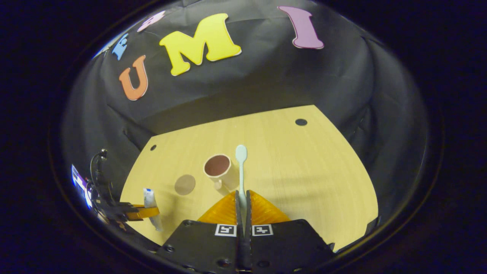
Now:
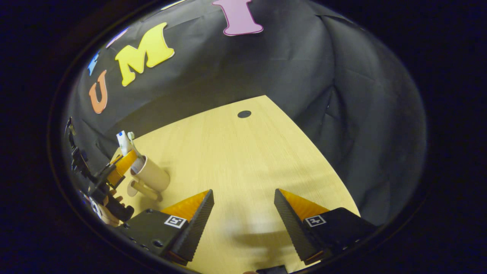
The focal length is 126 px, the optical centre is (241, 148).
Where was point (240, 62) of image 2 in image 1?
[301, 74]
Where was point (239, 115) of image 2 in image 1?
[296, 122]
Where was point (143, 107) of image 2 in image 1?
[195, 100]
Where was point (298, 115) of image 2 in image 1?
[338, 126]
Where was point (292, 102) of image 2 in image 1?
[335, 114]
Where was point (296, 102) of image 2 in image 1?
[339, 115]
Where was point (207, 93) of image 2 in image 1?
[267, 97]
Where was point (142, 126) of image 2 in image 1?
[190, 118]
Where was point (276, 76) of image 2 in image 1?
[327, 90]
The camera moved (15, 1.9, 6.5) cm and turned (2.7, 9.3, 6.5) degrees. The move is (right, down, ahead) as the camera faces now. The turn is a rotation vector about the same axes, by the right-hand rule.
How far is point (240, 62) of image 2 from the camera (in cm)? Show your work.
Match in image 1: (301, 74)
Lens distortion: too large to triangulate
Depth by eye ≈ 39.3 cm
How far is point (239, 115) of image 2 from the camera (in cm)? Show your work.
Match in image 1: (296, 122)
Lens distortion: too large to triangulate
Depth by eye ≈ 45.5 cm
